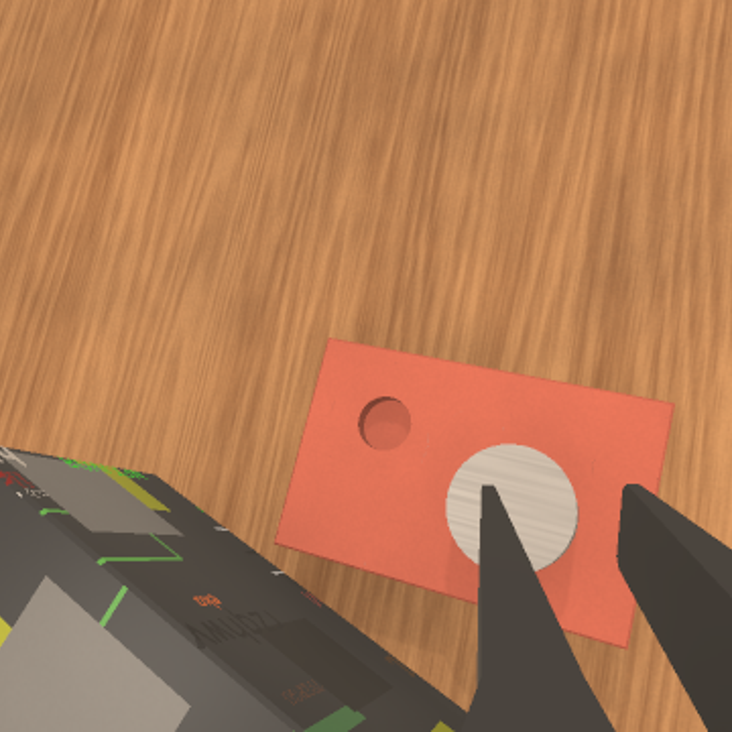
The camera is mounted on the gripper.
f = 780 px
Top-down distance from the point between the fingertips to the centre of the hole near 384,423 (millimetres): 43 mm
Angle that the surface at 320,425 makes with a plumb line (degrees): 90°
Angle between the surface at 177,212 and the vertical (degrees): 90°
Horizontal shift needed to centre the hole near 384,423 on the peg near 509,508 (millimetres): 34 mm
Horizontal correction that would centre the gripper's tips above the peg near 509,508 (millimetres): 10 mm
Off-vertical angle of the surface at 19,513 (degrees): 89°
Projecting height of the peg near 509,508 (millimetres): 13 mm
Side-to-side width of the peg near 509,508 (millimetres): 25 mm
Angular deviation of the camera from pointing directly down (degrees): 21°
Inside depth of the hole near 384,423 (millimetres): 5 mm
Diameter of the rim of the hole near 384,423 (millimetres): 12 mm
